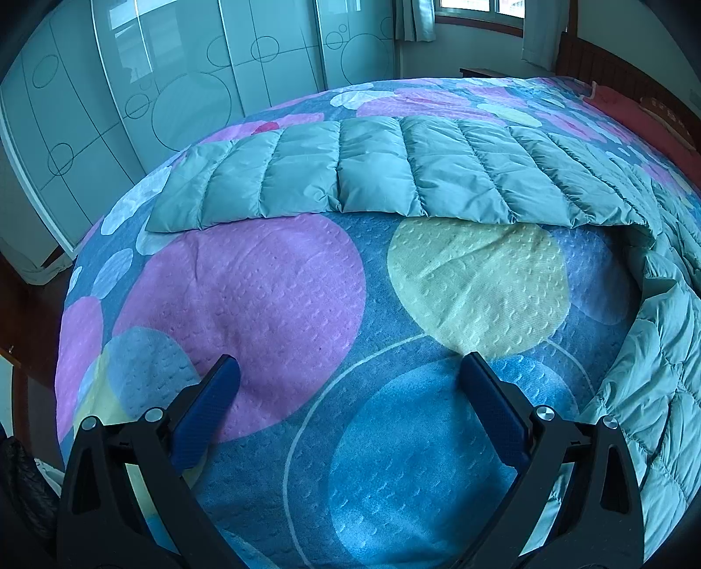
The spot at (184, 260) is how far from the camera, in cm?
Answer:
14.8
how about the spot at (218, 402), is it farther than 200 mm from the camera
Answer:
no
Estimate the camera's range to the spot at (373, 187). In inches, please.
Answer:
5.8
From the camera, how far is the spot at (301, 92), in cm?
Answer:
149.2
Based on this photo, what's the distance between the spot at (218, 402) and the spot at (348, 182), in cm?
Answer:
13.3
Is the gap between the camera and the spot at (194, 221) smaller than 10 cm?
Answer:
no
